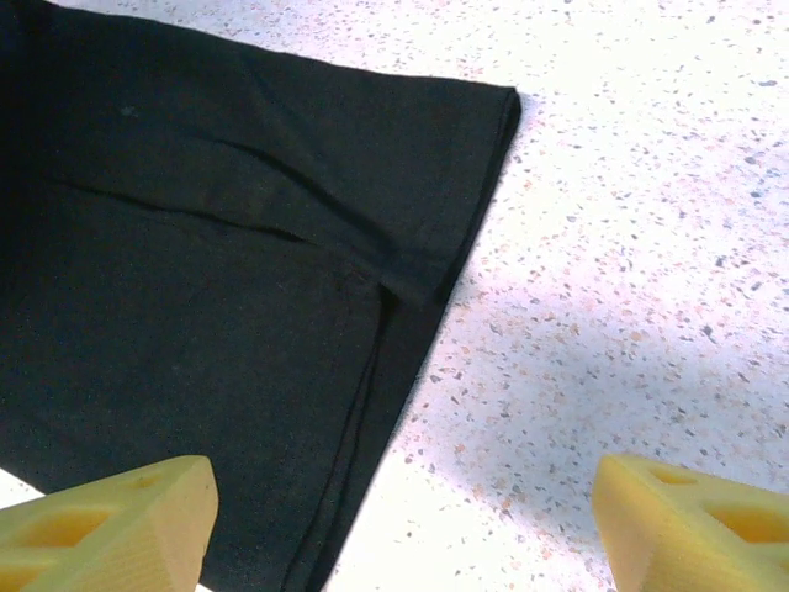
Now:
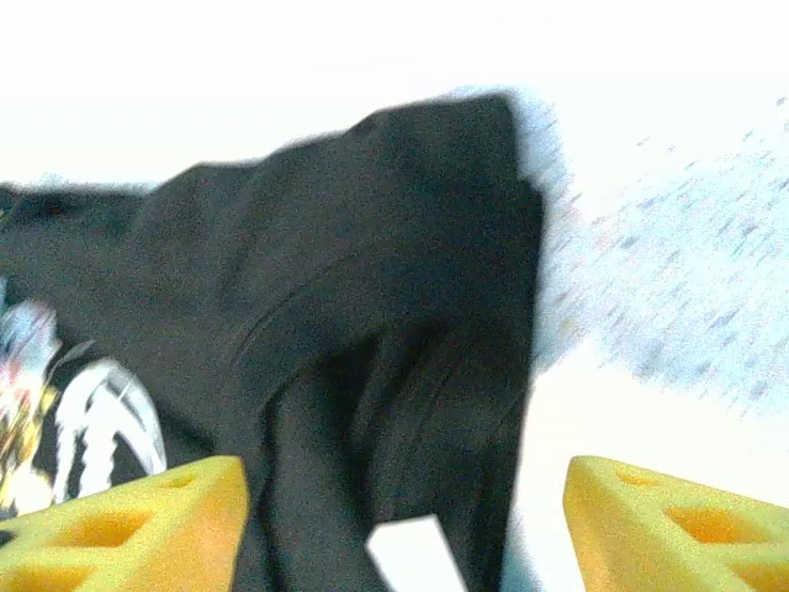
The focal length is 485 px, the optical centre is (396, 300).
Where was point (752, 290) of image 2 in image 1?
[640, 183]
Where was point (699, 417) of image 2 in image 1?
[597, 245]
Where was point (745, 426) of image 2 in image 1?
[621, 253]
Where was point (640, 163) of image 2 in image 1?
[592, 106]
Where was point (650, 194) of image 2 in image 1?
[594, 123]
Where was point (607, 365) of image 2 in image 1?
[548, 210]
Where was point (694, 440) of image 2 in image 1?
[591, 258]
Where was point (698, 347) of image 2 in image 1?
[604, 208]
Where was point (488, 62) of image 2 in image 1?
[512, 30]
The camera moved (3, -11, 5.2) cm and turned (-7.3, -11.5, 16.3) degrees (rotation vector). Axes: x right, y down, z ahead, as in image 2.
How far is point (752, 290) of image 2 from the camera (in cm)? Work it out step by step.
Match in image 1: (640, 183)
Lens distortion: small
Without the rotation = (640, 183) rotated by (7.3, 11.5, -16.3) degrees = (731, 3)
Disparity in y = 3 − 290 = -287 px
Pixels from centre = 3 − 300 = -297 px
Depth = (focal length × move down − pixels from centre × move ahead) / disparity = (485 × (-11) − (-297) × 5.2) / (-287) = (-5335 − (-1544.4)) / (-287) = -3790.6 / (-287) = 13.2 cm
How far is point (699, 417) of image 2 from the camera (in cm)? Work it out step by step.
Match in image 1: (597, 245)
Lens distortion: small
Without the rotation = (597, 245) rotated by (7.3, 11.5, -16.3) degrees = (693, 94)
Disparity in y = 94 − 417 = -323 px
Pixels from centre = 94 − 300 = -206 px
Depth = (focal length × move down − pixels from centre × move ahead) / disparity = (485 × (-11) − (-206) × 5.2) / (-323) = (-5335 − (-1071.2)) / (-323) = -4263.8 / (-323) = 13.2 cm
